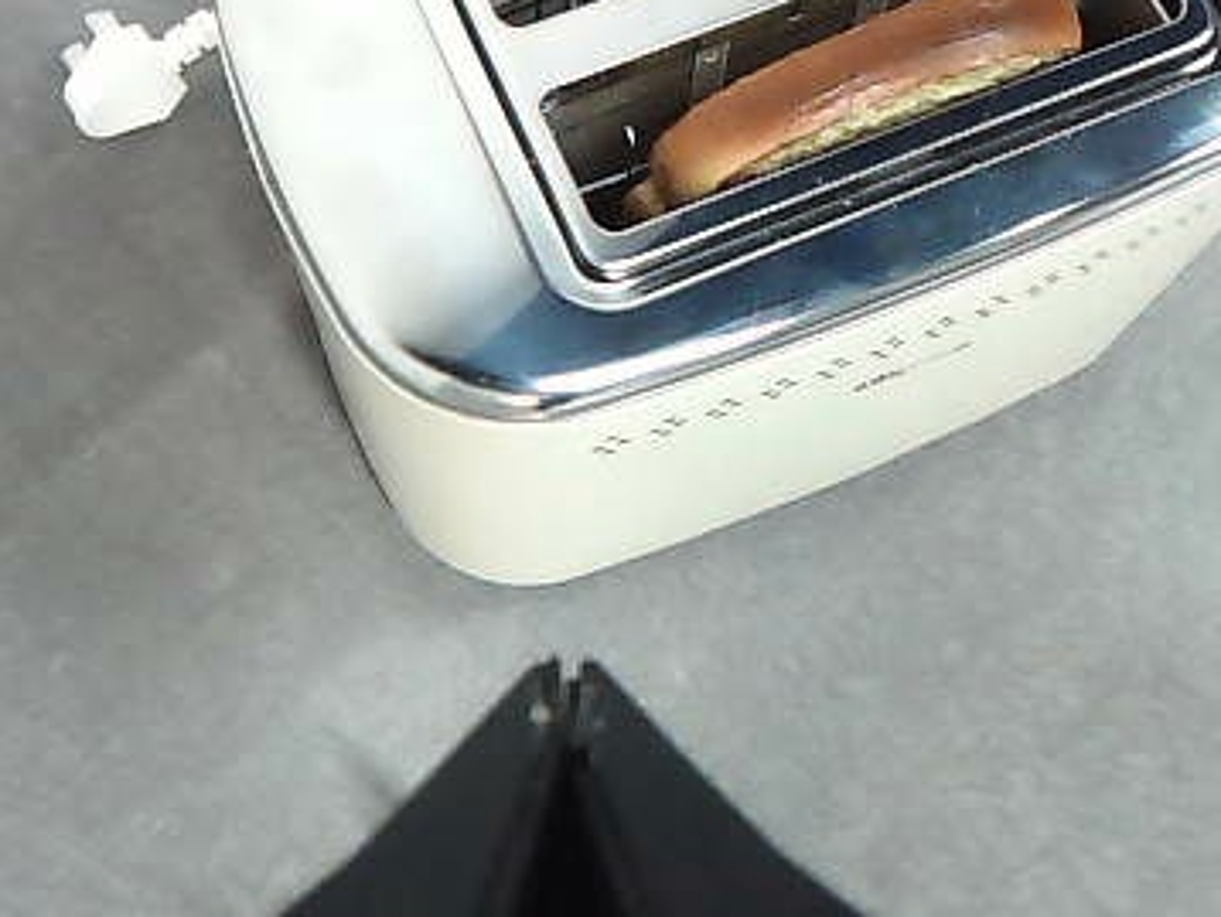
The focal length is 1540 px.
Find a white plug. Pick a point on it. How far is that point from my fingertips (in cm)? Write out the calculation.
Where the fingertips would meet: pixel (577, 772), depth ≈ 12.3 cm
White plug: pixel (124, 83), depth ≈ 51.8 cm
Ahead = object depth − fingertip depth = 51.8 − 12.3 = 39.5 cm
Right of the fingertips ≈ -14.8 cm
Down from the fingertips ≈ -13.6 cm
Straight-line distance = √(ahead² + right² + down²) = √(39.5² + (-14.8)² + (-13.6)²) = 44.3 cm
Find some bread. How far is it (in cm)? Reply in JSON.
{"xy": [953, 42], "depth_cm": 32.7}
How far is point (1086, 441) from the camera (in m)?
0.499
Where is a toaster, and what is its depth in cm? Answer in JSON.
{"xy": [458, 144], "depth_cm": 31.9}
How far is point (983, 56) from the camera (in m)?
0.326
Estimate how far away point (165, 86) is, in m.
0.523
